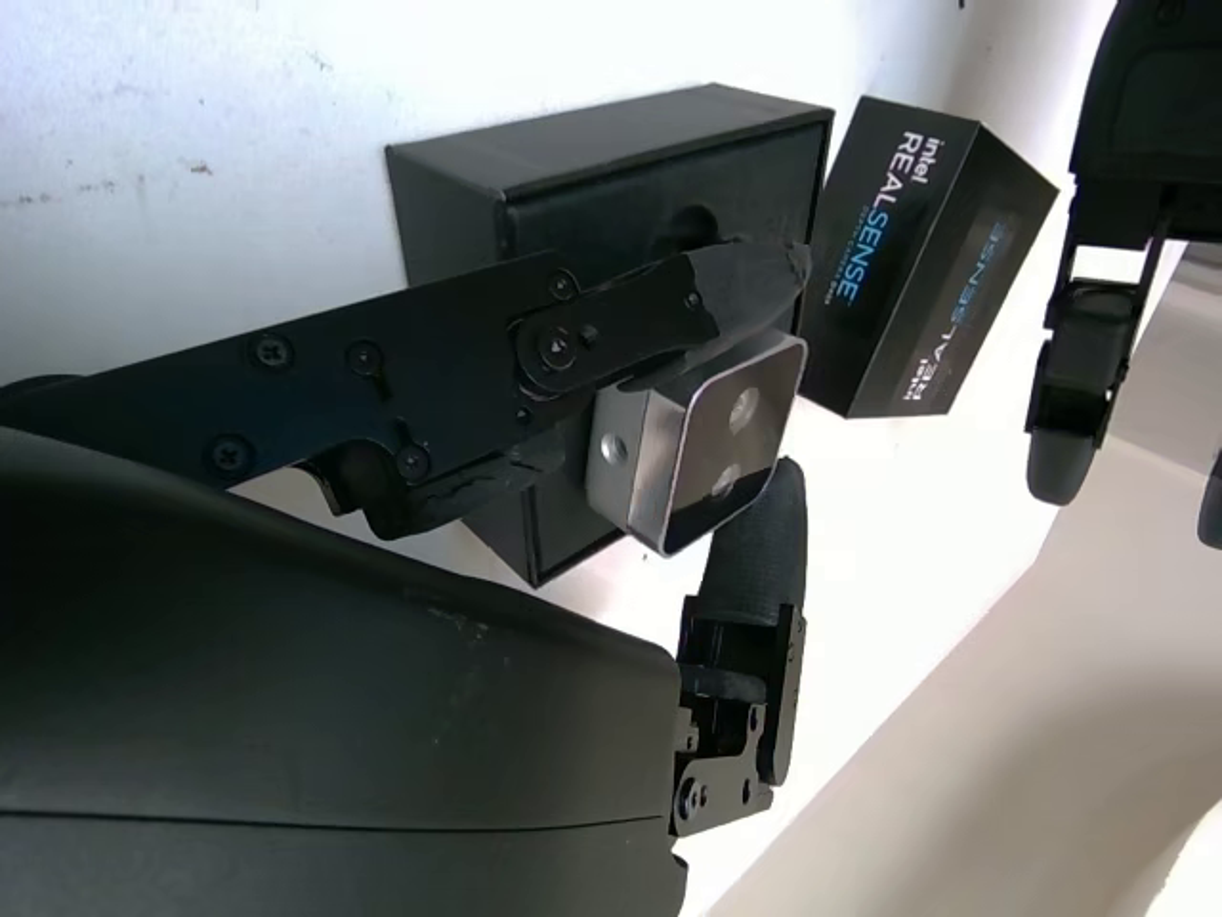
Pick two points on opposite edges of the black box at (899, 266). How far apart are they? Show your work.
True size ~ 9.0 cm
Opposite edges: (829, 408), (972, 121)
Size in pixels = sqrt((972 - 829)**2 + (408 - 121)**2) = 321 px
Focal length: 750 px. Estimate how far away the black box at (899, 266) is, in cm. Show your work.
Depth = focal length * true size / size in pixels = 750 * 9.0 / 321 = 21.0 cm
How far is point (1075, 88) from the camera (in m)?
0.33
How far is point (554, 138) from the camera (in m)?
0.14
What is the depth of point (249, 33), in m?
0.12
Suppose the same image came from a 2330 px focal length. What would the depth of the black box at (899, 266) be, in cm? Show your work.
Depth = focal length * true size / size in pixels = 2330 * 9.0 / 321 = 65.3 cm
